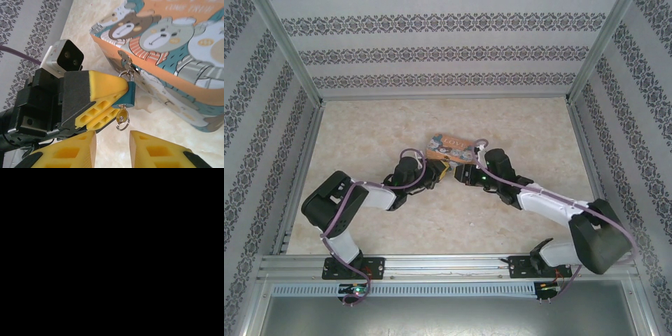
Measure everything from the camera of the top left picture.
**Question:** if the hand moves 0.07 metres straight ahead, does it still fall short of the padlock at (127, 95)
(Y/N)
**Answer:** N.

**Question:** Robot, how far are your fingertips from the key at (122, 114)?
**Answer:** 4.2 centimetres.

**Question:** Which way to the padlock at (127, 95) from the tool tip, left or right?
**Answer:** Right.

